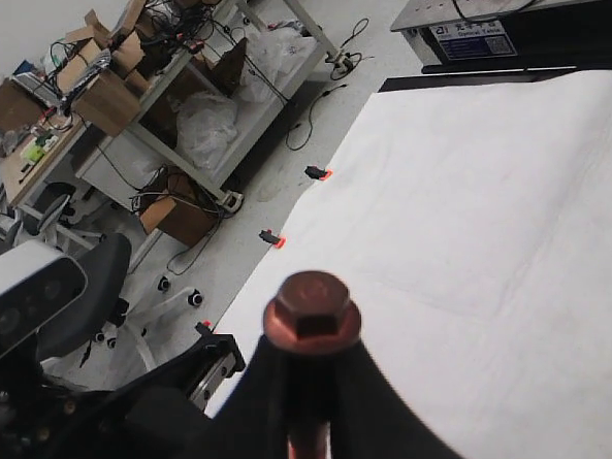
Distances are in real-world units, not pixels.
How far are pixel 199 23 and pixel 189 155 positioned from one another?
687 millimetres

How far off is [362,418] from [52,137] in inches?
129.78

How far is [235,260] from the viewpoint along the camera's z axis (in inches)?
95.72

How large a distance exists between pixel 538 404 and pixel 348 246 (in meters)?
0.307

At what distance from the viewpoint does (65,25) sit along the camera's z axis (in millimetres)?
3977

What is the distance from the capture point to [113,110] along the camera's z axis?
7.240 ft

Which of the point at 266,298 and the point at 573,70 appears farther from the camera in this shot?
the point at 266,298

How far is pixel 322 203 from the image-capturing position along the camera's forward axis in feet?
2.455

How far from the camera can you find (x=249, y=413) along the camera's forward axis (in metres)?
0.083

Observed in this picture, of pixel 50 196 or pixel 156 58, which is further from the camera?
pixel 50 196

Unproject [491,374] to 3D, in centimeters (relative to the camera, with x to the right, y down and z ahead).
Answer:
(15.8, 12.4, 43.8)

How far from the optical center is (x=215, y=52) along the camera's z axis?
134.83 inches

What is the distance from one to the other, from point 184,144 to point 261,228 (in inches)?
30.32

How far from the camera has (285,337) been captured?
0.334ft

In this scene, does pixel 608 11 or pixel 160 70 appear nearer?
pixel 608 11

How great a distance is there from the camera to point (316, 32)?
2.865 metres

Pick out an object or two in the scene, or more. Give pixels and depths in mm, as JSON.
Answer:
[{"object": "copper bolt", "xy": [312, 313], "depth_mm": 100}]

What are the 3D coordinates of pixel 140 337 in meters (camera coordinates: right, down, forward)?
(-0.764, 0.500, 2.367)
